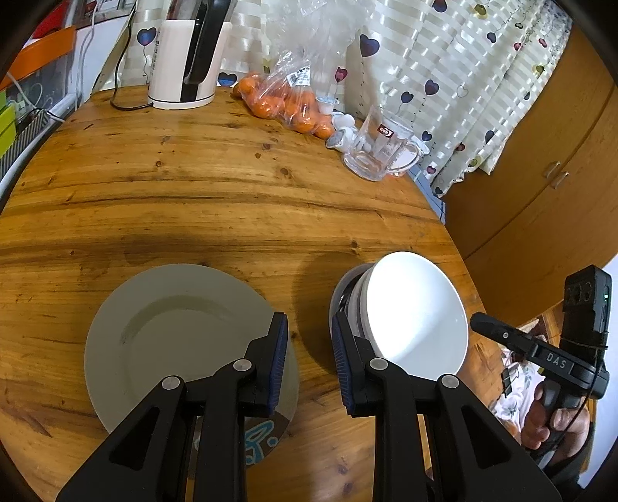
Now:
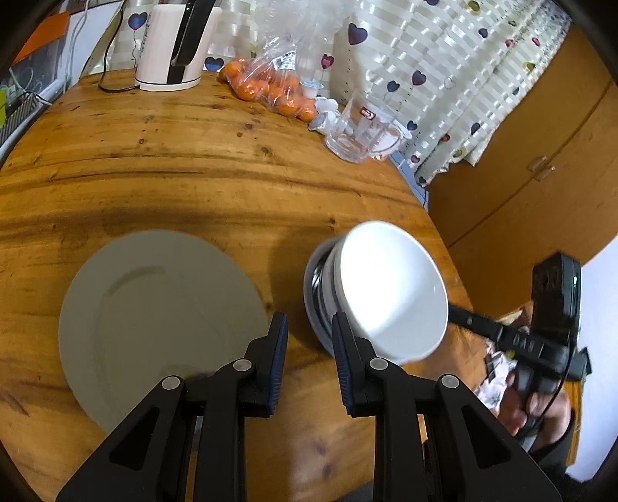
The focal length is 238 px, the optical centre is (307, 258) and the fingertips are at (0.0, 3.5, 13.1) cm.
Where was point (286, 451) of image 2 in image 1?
[310, 471]
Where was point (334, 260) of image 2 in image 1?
[361, 289]
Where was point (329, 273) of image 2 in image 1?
[355, 301]
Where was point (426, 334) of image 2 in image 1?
[448, 358]
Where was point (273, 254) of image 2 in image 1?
[297, 282]
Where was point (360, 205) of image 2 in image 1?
[381, 226]
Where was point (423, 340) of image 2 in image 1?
[446, 365]
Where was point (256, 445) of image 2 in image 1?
[280, 466]
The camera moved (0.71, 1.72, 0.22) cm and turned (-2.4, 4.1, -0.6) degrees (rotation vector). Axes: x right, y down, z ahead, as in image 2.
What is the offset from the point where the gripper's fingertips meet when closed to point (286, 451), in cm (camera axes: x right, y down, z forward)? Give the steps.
Same point in image 1: (310, 471)
Lens distortion: too large to triangulate
Depth ≈ 13.9 cm
Right of the camera ≈ -1.6 cm
Down from the camera ≈ 14.9 cm
From the fingertips = (right, down, depth) - fingertips = (-1.6, 14.9, 13.9) - (0.0, 3.5, 13.1) = (-1.6, 11.4, 0.8) cm
Would closing now pinch that exact spot? no
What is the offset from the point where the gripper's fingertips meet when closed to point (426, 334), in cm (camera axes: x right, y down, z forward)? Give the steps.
Same point in image 1: (448, 358)
Lens distortion: too large to triangulate
Depth ≈ 15.9 cm
Right of the camera ≈ 9.1 cm
Down from the camera ≈ 5.8 cm
From the fingertips = (right, down, depth) - fingertips = (9.1, 5.8, 15.9) - (0.0, 3.5, 13.1) = (9.1, 2.3, 2.8) cm
Would closing now pinch that exact spot? no
